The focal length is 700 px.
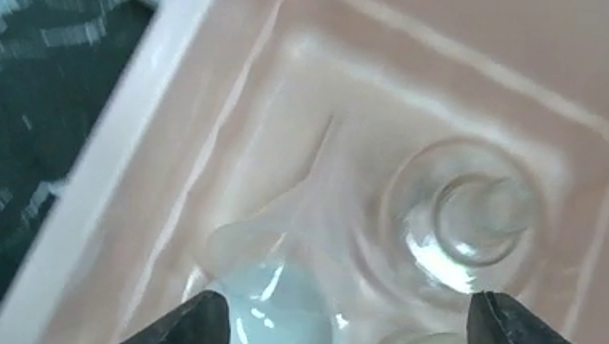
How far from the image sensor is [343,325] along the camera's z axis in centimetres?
34.2

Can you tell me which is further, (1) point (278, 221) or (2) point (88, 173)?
(1) point (278, 221)

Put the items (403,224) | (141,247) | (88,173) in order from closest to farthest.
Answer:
(88,173) < (141,247) < (403,224)

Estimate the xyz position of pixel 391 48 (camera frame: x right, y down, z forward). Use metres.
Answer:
(0.044, -0.061, 0.348)

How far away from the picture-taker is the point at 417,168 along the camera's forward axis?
12.75 inches

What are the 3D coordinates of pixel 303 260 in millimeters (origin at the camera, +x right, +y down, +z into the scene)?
(0, 44, 347)

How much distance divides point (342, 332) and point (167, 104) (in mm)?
167

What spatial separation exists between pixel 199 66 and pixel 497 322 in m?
0.164

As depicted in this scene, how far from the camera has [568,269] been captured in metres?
0.317

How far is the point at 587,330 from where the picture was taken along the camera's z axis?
0.928ft

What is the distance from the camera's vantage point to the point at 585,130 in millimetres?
331

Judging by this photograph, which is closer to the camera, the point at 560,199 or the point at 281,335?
the point at 281,335

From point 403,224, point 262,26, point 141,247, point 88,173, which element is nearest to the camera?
point 88,173

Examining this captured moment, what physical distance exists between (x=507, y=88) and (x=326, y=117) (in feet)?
0.305

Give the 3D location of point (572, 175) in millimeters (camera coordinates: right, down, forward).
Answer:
(139, 1, 347)

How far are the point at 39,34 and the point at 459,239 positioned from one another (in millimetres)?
224

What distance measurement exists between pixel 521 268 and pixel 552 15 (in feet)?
0.440

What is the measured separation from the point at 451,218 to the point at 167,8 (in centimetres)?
14.6

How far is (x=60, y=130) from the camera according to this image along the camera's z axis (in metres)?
0.347

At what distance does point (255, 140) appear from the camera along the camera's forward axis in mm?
356

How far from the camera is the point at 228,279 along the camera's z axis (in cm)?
32.9

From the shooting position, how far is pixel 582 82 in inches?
11.96

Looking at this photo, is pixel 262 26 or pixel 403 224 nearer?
pixel 403 224
